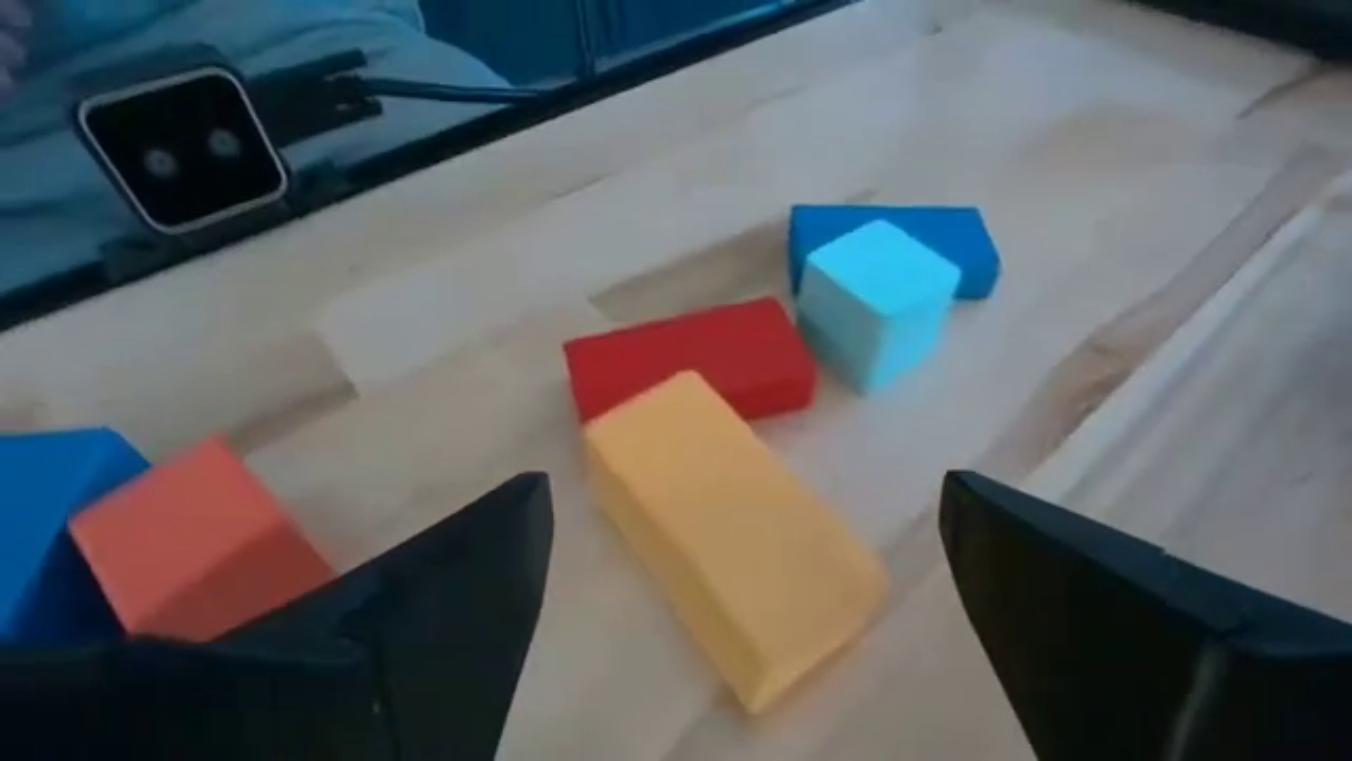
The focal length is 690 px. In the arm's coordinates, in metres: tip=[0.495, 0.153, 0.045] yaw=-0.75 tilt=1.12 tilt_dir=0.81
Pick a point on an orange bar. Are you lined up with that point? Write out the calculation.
Orange bar: pixel (727, 529)
Where the gripper would land if it went straight down: (744, 572)
Error right in the picture ≈ -0.003 m
Error up in the picture ≈ 0.009 m
Picture right, in the arm's axes = (cos(yaw), sin(yaw)) = (cos(-0.75), sin(-0.75)) = (0.732, -0.682)
Picture up, in the arm's axes = (-sin(yaw), cos(yaw)) = (0.682, 0.732)
Move = error right × picture right + error up × picture up = -0.003 × (0.732, -0.682) + 0.009 × (0.682, 0.732) = (0.004, 0.009) m
Target = tip + move = (0.495, 0.153) + (0.004, 0.009) = (0.499, 0.162) m
Distance to move = √(0.004² + 0.009²) = 0.010 m
Lined up (within 0.02 m)? 0.010 < 0.02, so yes
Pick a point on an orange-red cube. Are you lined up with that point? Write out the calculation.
Orange-red cube: pixel (201, 561)
Where the gripper would land if it went straight down: (744, 572)
Error right in the picture ≈ -0.103 m
Error up in the picture ≈ 0.002 m
Picture right, in the arm's axes = (cos(yaw), sin(yaw)) = (cos(-0.75), sin(-0.75)) = (0.732, -0.682)
Picture up, in the arm's axes = (-sin(yaw), cos(yaw)) = (0.682, 0.732)
Move = error right × picture right + error up × picture up = -0.103 × (0.732, -0.682) + 0.002 × (0.682, 0.732) = (-0.074, 0.072) m
Target = tip + move = (0.495, 0.153) + (-0.074, 0.072) = (0.421, 0.225) m
Distance to move = √((-0.074)² + 0.072²) = 0.103 m
Lined up (within 0.02 m)? 0.103 ≥ 0.02, so no
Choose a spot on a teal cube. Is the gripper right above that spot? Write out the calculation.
Teal cube: pixel (877, 299)
Where the gripper would land if it went straight down: (744, 572)
Error right in the picture ≈ 0.035 m
Error up in the picture ≈ 0.068 m
Picture right, in the arm's axes = (cos(yaw), sin(yaw)) = (cos(-0.75), sin(-0.75)) = (0.732, -0.682)
Picture up, in the arm's axes = (-sin(yaw), cos(yaw)) = (0.682, 0.732)
Move = error right × picture right + error up × picture up = 0.035 × (0.732, -0.682) + 0.068 × (0.682, 0.732) = (0.072, 0.026) m
Target = tip + move = (0.495, 0.153) + (0.072, 0.026) = (0.567, 0.179) m
Distance to move = √(0.072² + 0.026²) = 0.077 m
Lined up (within 0.02 m)? 0.077 ≥ 0.02, so no
